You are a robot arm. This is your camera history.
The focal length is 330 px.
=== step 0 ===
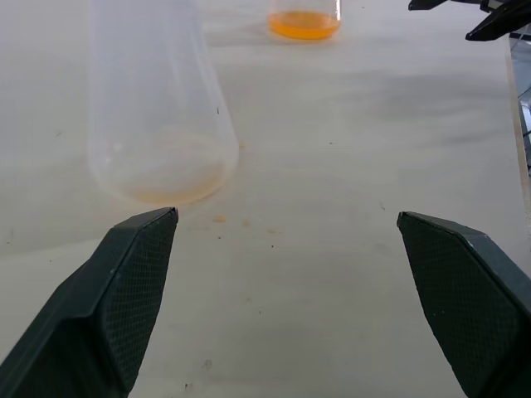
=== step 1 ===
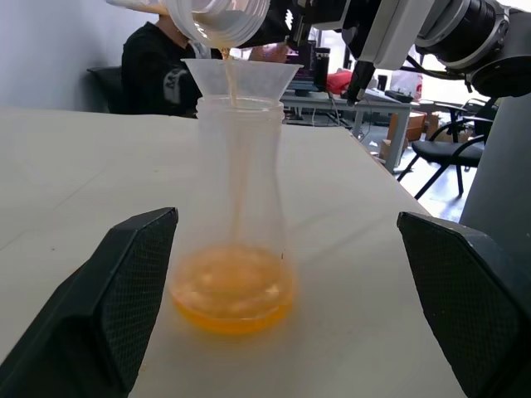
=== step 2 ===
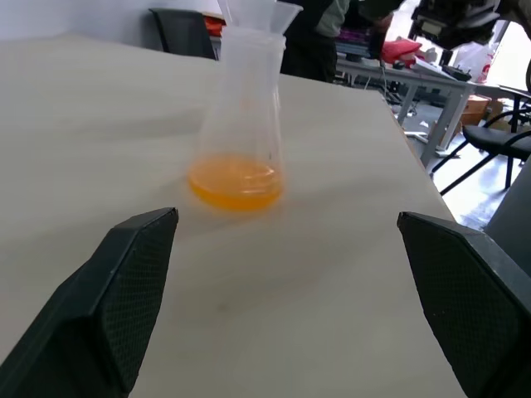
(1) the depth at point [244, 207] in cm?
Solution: 26
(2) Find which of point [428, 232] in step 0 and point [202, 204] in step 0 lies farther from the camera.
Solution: point [202, 204] in step 0
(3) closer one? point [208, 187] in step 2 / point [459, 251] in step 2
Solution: point [459, 251] in step 2
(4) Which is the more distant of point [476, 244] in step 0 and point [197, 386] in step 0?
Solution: point [197, 386] in step 0
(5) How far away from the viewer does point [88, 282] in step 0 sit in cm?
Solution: 6
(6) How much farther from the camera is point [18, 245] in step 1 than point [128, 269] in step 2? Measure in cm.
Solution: 20
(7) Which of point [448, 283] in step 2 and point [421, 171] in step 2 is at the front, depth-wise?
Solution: point [448, 283] in step 2
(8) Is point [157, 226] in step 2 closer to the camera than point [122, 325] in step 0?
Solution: no
